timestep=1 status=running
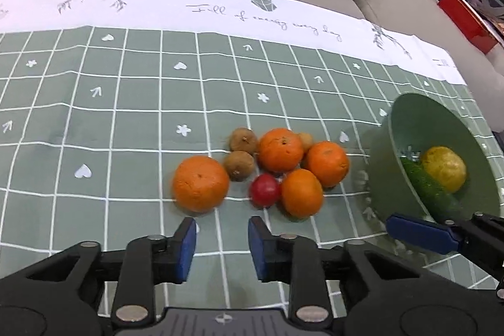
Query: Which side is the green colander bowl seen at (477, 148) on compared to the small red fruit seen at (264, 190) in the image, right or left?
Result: Right.
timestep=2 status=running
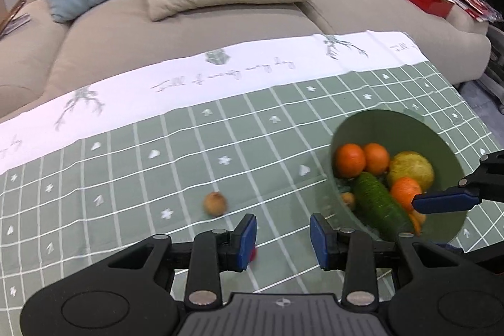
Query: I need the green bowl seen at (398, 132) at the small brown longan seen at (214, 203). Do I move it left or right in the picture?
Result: Left.
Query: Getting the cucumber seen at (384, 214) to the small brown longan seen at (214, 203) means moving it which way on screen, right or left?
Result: Left.
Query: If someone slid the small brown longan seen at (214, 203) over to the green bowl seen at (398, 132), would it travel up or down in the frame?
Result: Up.
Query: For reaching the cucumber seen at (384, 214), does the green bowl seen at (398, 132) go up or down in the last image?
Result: Down.
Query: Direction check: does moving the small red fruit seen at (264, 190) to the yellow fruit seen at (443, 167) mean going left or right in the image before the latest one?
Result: Right.
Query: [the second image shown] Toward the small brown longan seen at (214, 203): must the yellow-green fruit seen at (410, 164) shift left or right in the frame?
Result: Left.
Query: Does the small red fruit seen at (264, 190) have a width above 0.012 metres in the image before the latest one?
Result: Yes.
